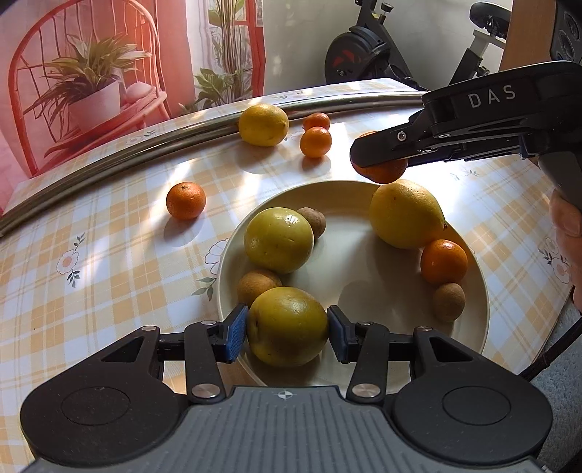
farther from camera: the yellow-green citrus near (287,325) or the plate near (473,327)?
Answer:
That would be the plate.
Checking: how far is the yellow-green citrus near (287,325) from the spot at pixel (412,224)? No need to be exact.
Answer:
My estimate is 12 cm.
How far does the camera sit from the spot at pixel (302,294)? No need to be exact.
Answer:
Approximately 14 cm.
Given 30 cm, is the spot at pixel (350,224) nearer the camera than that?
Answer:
Yes.
